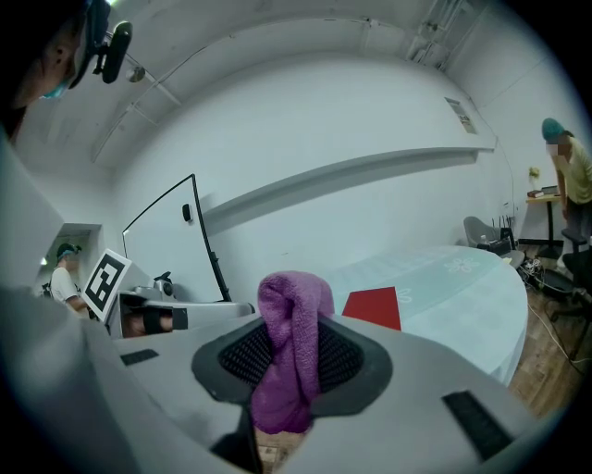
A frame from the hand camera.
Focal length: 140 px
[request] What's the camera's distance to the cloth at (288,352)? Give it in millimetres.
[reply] 81 millimetres
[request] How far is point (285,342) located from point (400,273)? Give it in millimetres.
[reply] 703 millimetres
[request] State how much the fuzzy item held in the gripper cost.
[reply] The photo can't show what the fuzzy item cost, so I can't tell.
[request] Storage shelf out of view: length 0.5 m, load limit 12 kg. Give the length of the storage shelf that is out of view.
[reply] The storage shelf is 0.5 m long.
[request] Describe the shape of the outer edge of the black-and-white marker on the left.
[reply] The marker's outer edge is square.
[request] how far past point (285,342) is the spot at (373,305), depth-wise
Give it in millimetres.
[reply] 286 millimetres
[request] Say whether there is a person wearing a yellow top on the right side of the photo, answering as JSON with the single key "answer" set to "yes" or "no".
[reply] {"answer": "yes"}
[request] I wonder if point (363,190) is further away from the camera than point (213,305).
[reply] yes
